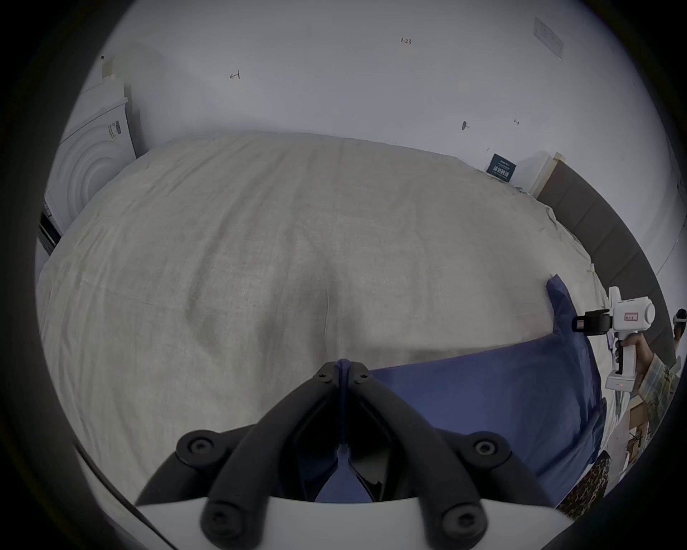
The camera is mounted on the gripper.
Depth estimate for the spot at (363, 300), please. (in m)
Roughly 0.225 m.

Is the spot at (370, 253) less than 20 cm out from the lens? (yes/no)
No.

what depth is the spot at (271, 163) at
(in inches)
Roughly 16.4 in.

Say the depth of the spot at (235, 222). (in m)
Roughly 0.273 m.

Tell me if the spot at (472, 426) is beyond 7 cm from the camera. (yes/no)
Yes.

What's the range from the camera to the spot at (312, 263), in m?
Roughly 0.245 m.

